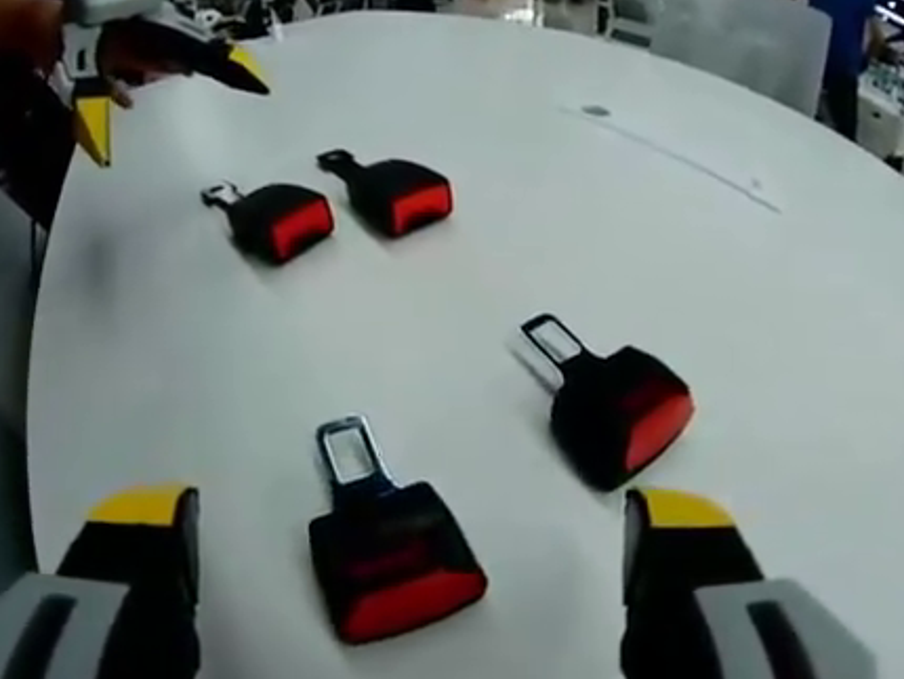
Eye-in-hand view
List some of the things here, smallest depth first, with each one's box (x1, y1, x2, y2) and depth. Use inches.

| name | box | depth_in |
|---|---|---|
| black red seatbelt buckle | [309, 416, 488, 643] | 4.5 |
| black red seatbelt buckle | [521, 313, 696, 492] | 5.7 |
| black red seatbelt buckle | [202, 183, 334, 265] | 10.2 |
| black red seatbelt buckle | [317, 149, 454, 238] | 10.5 |

